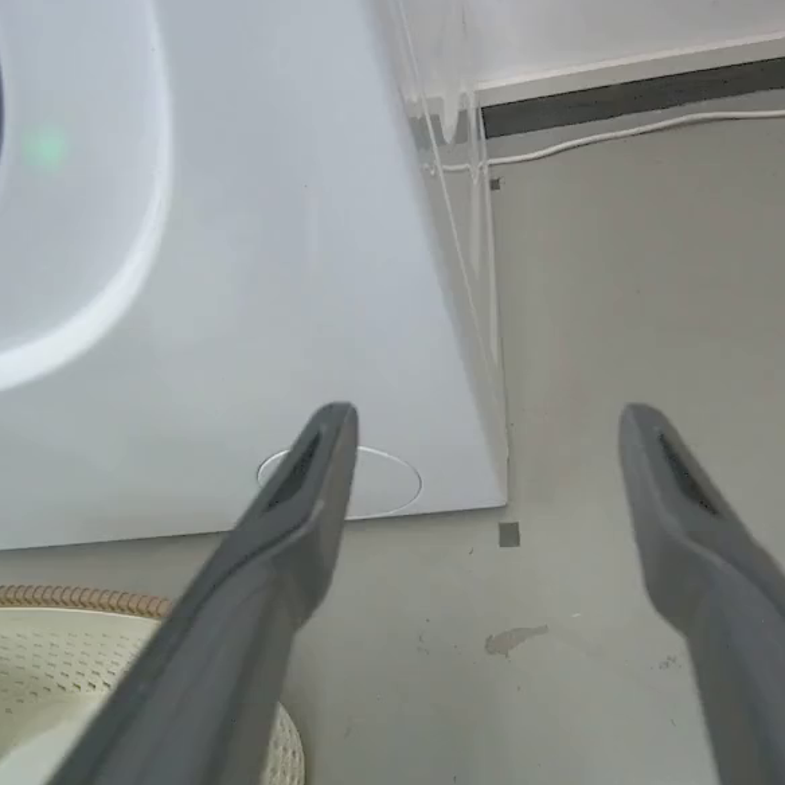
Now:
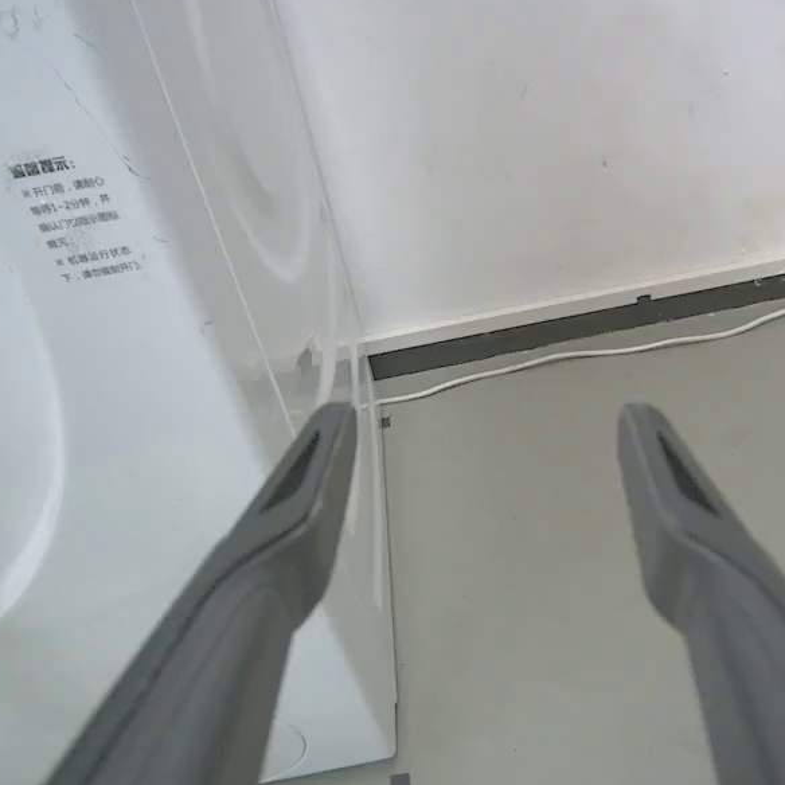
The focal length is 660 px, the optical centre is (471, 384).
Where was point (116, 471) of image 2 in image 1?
[231, 146]
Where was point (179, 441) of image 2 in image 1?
[306, 107]
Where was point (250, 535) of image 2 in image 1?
on the gripper
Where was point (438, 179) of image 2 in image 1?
out of view
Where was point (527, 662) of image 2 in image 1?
hidden
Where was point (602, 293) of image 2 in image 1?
[762, 39]
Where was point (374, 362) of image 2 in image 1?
[487, 115]
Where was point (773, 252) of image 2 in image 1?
out of view
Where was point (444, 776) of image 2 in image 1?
[551, 532]
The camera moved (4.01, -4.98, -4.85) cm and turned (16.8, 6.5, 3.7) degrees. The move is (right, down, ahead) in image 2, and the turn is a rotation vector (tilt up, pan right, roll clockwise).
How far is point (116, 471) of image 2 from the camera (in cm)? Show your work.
Match in image 1: (231, 146)
Lens distortion: small
Without the rotation = (231, 146) rotated by (-16.8, -6.5, -3.7) degrees = (150, 361)
Shift in y = 361 - 471 = -110 px
Pixels from centre = 361 - 384 = -23 px
Depth = (focal length * move down - pixels from centre * move ahead) / shift = (660 * (-4.98) - (-23) * (-4.85)) / (-110) = (-3286.8 - 111.55) / (-110) = -3398.35 / (-110) = 30.9 cm
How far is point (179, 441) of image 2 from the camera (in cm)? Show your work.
Match in image 1: (306, 107)
Lens distortion: small
Without the rotation = (306, 107) rotated by (-16.8, -6.5, -3.7) degrees = (228, 322)
Shift in y = 322 - 441 = -119 px
Pixels from centre = 322 - 384 = -62 px
Depth = (focal length * move down - pixels from centre * move ahead) / shift = (660 * (-4.98) - (-62) * (-4.85)) / (-119) = (-3286.8 - 300.7) / (-119) = -3587.5 / (-119) = 30.1 cm
